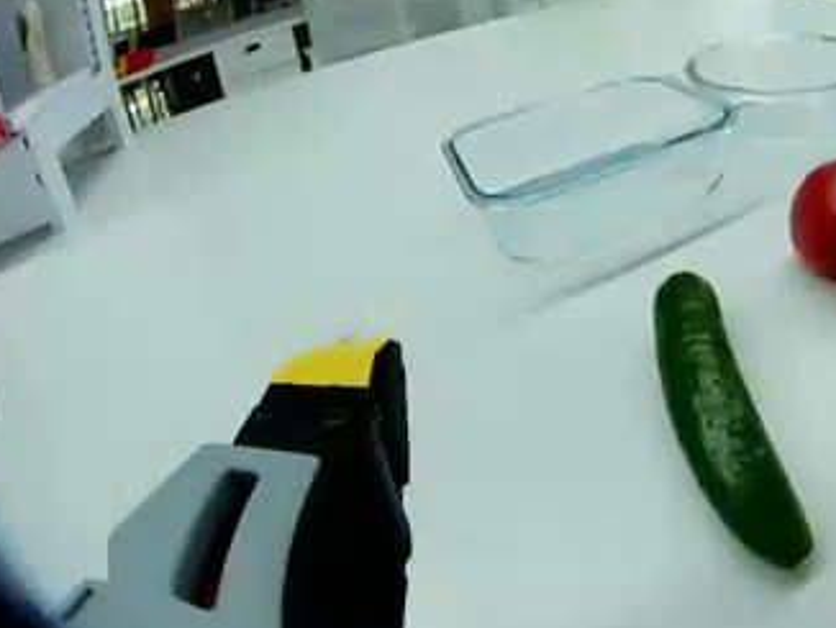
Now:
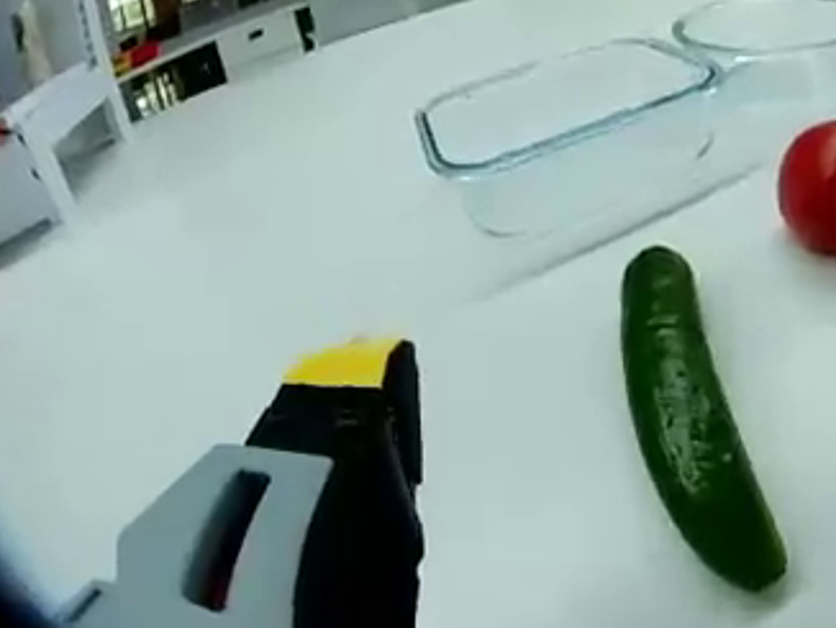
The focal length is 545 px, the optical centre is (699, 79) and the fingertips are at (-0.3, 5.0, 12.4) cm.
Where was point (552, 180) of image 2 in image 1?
[574, 211]
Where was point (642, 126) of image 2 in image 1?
[662, 162]
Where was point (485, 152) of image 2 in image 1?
[511, 182]
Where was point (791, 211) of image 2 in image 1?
[801, 241]
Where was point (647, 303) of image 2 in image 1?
[679, 323]
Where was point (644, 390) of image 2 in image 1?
[683, 397]
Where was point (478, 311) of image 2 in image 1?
[505, 329]
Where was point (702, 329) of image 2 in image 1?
[729, 345]
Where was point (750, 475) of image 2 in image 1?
[779, 468]
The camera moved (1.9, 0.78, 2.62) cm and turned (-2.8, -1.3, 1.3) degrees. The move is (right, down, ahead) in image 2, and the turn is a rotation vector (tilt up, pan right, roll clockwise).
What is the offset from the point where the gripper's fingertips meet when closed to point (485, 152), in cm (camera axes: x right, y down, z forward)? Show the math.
In image 1: (511, 182)
Lens distortion: small
With the camera's turn undone = (511, 182) rotated by (2.8, 1.3, -1.3) degrees = (528, 158)
Parallax in x = 528 - 485 = 43 px
Pixels from centre = 528 - 699 = -171 px
Depth = (focal length · move right - pixels from centre · move ahead) / parallax = (545 · 1.9 - (-171) · 2.62) / 43 = (1035.5 - (-448.02)) / 43 = 1483.52 / 43 = 34.5 cm
Right of the camera ≈ -14.4 cm
Down from the camera ≈ 4.9 cm
Offset = (right, down, depth) - fingertips = (-14.4, 4.9, 34.5) - (-0.3, 5.0, 12.4) = (-14.1, -0.1, 22.1) cm
Would the fingertips close on that exact spot? no
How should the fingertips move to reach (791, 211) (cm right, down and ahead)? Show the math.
In image 1: (801, 241)
Lens distortion: too large to triangulate
Depth by eye ≈ 25.8 cm
Right of the camera ≈ 4.5 cm
Down from the camera ≈ 6.4 cm
Offset = (right, down, depth) - fingertips = (4.5, 6.4, 25.8) - (-0.3, 5.0, 12.4) = (4.8, 1.4, 13.4) cm
Would the fingertips close on that exact spot? no
